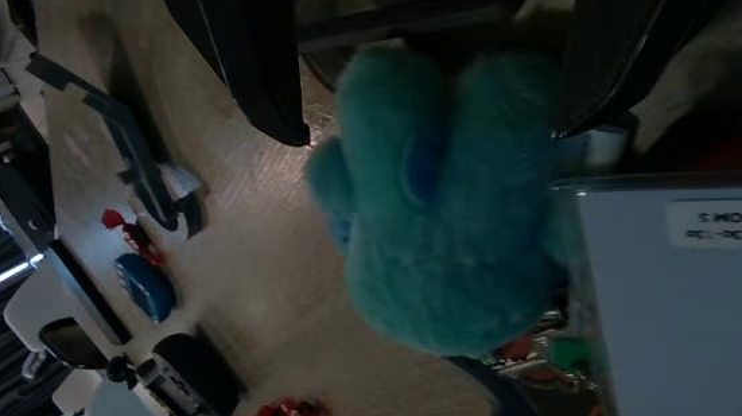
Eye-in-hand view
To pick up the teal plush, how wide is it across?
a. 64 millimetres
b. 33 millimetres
a. 64 millimetres
